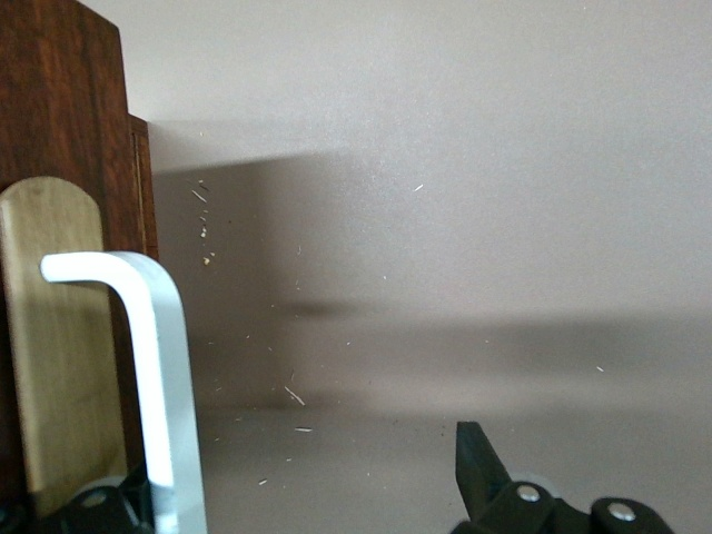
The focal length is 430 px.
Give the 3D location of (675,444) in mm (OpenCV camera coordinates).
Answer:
(173, 94, 234)

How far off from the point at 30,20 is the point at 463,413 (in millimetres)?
259

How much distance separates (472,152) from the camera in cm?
24.4

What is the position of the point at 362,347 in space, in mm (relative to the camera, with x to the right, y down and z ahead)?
(2, 47, 265)

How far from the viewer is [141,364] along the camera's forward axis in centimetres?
10.7

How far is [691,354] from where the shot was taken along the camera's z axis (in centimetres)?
22.9

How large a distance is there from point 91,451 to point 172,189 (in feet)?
0.645

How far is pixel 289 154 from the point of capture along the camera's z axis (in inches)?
10.45

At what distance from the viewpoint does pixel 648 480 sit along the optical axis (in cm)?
23.8

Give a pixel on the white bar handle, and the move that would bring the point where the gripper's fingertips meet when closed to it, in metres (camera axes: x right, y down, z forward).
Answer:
(156, 367), offset (-0.040, -0.039, -0.058)

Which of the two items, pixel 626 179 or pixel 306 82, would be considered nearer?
pixel 626 179

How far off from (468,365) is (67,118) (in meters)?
0.222

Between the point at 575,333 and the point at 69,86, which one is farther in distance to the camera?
the point at 575,333

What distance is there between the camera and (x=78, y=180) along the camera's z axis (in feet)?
0.446

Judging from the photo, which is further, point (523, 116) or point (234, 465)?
point (234, 465)

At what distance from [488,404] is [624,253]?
11.3 cm

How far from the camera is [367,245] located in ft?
0.852

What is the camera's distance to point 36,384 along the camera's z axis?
0.112 m
